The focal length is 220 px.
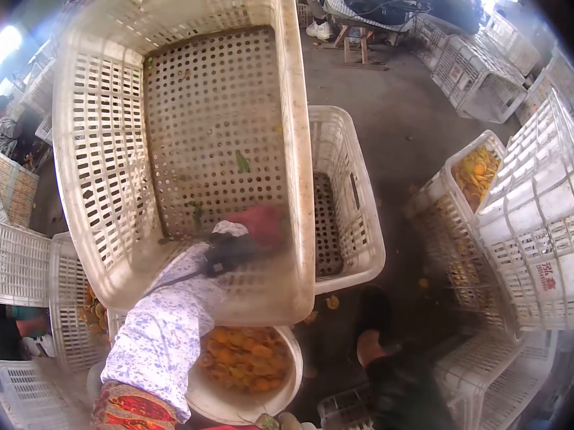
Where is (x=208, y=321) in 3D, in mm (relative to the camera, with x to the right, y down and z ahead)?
(-95, 130, 236)

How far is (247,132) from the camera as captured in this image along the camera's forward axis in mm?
439

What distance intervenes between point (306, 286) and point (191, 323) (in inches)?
5.39

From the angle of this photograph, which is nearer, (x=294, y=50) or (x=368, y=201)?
(x=294, y=50)

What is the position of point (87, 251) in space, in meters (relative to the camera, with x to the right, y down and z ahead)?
(-0.314, 0.053, 0.238)

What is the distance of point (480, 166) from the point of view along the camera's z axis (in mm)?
401

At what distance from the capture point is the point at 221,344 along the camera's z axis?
42.4cm

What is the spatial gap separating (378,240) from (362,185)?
0.335ft

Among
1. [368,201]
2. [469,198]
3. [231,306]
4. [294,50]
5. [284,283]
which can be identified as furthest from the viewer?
[469,198]

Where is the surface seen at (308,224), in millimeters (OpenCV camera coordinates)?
(21, 9, 219)

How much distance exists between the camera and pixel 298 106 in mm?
183

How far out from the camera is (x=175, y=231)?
19.67 inches

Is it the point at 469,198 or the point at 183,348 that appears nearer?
the point at 183,348

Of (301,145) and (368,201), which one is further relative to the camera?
(368,201)

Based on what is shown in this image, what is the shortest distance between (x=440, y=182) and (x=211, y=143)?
50.8cm

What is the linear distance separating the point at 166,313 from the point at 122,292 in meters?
0.21

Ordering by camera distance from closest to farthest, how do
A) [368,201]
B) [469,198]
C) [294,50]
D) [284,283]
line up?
[294,50] → [284,283] → [368,201] → [469,198]

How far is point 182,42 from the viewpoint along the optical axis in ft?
1.14

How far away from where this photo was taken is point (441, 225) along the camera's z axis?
1.489 feet

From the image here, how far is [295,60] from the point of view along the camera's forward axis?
16.7cm

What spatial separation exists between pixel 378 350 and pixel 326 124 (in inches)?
21.77

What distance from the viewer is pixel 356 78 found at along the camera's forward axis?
2.736ft

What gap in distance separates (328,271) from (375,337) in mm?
227
